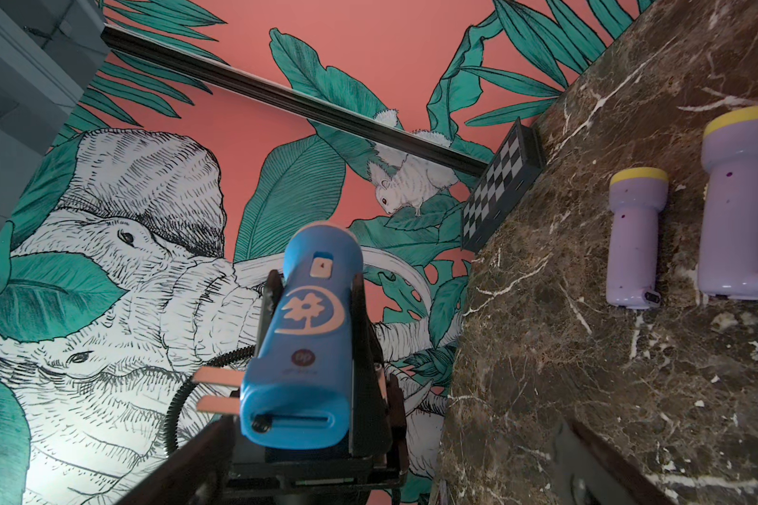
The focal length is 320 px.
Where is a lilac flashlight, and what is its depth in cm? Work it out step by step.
Position in the image: (637, 185)
Endpoints: (630, 308), (640, 167)
Size in pixels = √((640 - 630)² + (308 - 167)²) = 141 px
Physical size ≈ 12.2 cm
Depth = focal length · physical size / size in pixels = 320 · 12.2 / 141 = 27.7 cm
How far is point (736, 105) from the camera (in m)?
0.268
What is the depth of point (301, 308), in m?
0.130
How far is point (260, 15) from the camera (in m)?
0.606
